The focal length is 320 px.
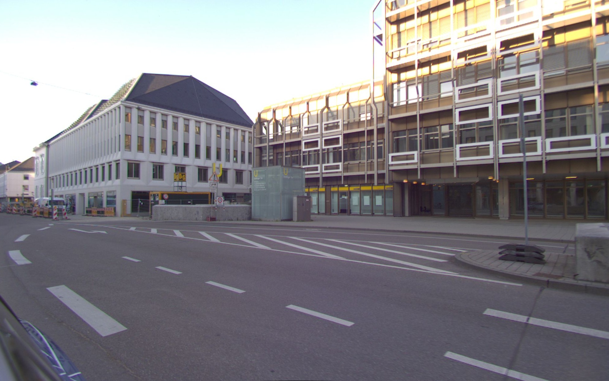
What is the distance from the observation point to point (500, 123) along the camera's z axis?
21920 mm

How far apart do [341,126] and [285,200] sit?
10996 mm

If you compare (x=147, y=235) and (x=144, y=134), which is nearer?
(x=147, y=235)

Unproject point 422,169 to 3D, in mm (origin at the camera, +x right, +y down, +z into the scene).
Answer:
(9553, -1498, 24563)

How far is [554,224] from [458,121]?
8.72 metres

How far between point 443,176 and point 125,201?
111 ft

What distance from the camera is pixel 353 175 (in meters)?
30.0

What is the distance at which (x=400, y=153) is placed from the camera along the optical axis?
24662 mm

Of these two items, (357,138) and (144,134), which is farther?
(144,134)

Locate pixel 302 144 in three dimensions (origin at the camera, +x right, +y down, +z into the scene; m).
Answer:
(0.30, -4.60, 33.83)

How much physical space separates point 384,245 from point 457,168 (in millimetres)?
15825

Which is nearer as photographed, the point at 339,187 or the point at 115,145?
the point at 339,187

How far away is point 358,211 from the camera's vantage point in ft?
103

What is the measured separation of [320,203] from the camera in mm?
34036

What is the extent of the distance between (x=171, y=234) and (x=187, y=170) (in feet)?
102

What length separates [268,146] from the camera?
36928 mm

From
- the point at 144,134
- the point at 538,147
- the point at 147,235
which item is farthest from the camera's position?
the point at 144,134

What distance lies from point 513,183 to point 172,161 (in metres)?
37.8

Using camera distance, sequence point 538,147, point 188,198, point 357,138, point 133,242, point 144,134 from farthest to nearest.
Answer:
point 144,134
point 188,198
point 357,138
point 538,147
point 133,242

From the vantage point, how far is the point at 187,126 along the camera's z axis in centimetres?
4344

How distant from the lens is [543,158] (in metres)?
19.3

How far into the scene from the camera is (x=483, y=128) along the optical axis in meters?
25.2

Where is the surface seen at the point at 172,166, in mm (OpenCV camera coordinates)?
(-16663, -2865, 41450)
